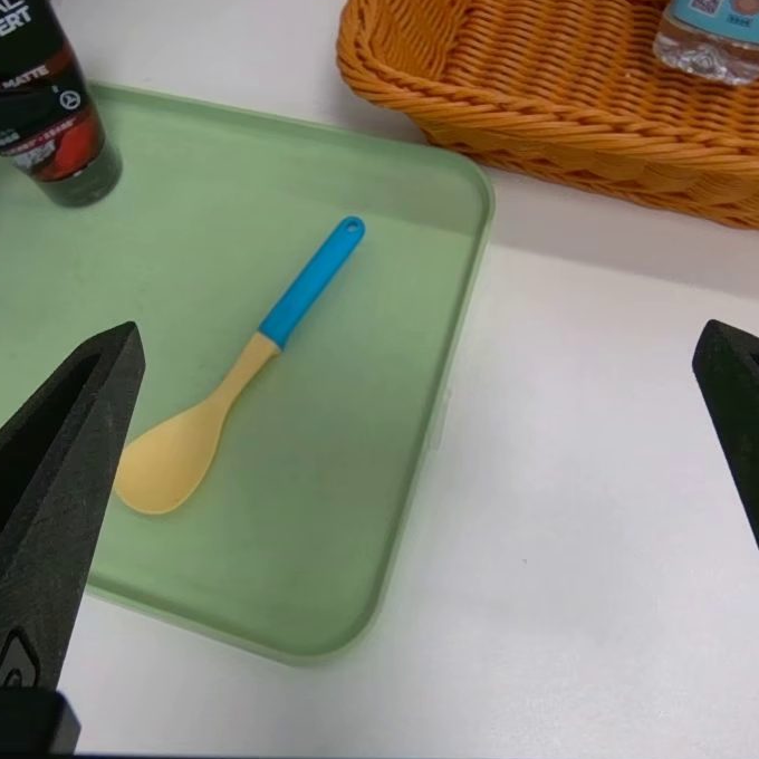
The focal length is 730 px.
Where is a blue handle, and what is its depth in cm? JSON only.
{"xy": [316, 275], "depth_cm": 36.3}
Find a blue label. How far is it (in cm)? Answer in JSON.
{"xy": [737, 5], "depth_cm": 33.6}
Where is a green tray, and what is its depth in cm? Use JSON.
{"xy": [256, 568], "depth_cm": 33.3}
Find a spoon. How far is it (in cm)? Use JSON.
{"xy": [166, 459], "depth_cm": 34.8}
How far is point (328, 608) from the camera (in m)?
0.32
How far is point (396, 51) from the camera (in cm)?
35.9
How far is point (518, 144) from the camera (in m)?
0.36
